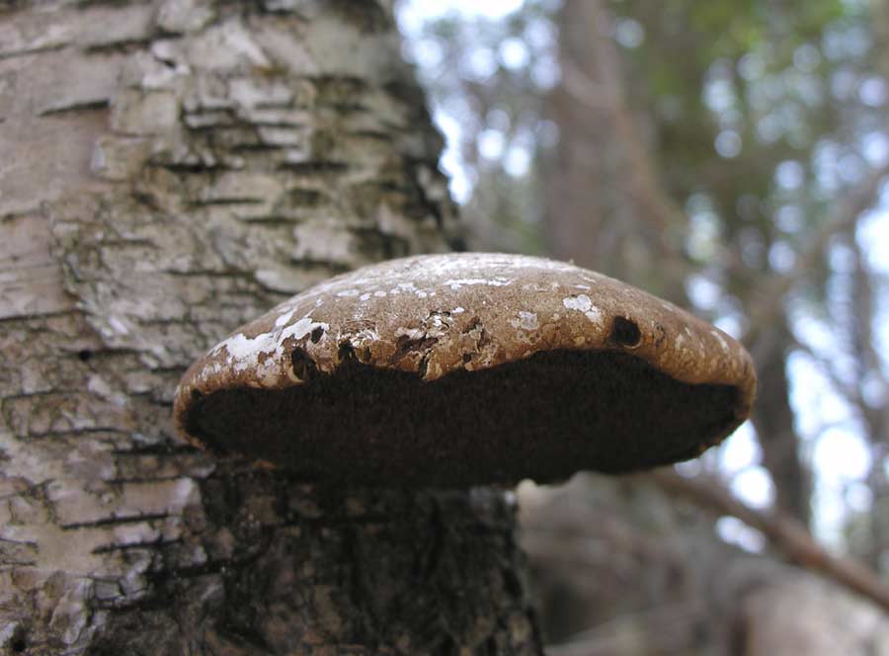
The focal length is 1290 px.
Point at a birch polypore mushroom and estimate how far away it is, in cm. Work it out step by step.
Pixel: (467, 375)
Edge pixels: (183, 383), (752, 368)
Size in the image = sqrt((752 - 183)^2 + (383 - 368)^2) = 569 px
Physical size: about 15.0 cm
Distance = focal length * physical size / size in the image = 1290 * 15.0 / 569 = 34.0 cm
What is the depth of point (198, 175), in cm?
43.6
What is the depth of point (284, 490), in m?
0.395
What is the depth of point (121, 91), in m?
0.435
